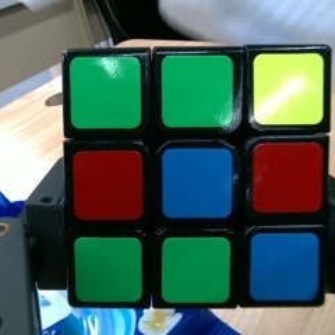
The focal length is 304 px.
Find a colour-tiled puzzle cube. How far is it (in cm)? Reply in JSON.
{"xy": [196, 173], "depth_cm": 6.7}
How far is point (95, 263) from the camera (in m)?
0.071
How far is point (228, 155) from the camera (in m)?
0.066
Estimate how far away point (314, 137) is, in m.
0.066
